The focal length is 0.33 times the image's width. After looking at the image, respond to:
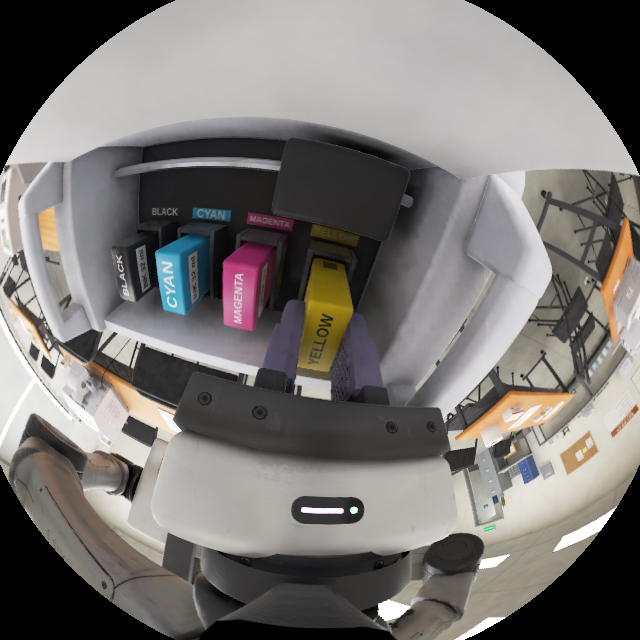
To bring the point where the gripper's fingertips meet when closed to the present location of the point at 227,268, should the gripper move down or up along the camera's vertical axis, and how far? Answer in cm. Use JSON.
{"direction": "up", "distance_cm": 3.7}

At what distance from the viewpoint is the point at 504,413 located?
29.47 inches

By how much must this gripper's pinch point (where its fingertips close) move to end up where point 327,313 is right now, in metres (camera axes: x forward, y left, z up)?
(-0.025, -0.004, 0.009)

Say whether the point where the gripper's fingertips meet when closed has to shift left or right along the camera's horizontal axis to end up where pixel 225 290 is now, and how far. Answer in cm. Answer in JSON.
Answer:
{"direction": "left", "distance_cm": 6.1}

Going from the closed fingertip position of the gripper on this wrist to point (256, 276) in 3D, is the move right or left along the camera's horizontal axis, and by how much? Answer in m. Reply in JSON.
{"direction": "left", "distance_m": 0.038}

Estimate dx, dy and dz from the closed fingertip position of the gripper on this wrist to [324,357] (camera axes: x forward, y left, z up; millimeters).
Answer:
(-6, -3, -16)

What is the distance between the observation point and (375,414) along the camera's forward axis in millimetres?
65

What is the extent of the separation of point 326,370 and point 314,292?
52 millimetres

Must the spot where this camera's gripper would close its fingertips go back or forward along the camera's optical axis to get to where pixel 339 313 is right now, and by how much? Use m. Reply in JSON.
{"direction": "back", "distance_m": 0.025}

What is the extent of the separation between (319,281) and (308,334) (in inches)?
1.25

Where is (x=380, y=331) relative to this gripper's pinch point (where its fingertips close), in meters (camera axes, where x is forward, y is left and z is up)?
(0.009, -0.041, -0.002)

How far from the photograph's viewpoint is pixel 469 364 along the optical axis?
0.238 ft

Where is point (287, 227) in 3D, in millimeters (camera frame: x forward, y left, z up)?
(163, 27, 77)

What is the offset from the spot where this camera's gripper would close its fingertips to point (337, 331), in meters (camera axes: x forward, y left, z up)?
(-0.018, -0.010, 0.000)

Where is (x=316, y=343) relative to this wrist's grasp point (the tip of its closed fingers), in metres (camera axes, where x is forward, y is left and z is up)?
(-0.013, 0.002, -0.007)

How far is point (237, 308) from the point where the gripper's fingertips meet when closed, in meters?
0.057

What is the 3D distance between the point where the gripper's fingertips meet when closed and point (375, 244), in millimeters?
94

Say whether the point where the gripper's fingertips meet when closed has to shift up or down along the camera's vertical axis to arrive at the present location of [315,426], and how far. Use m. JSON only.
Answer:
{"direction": "down", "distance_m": 0.026}

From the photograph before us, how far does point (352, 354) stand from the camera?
0.312 ft
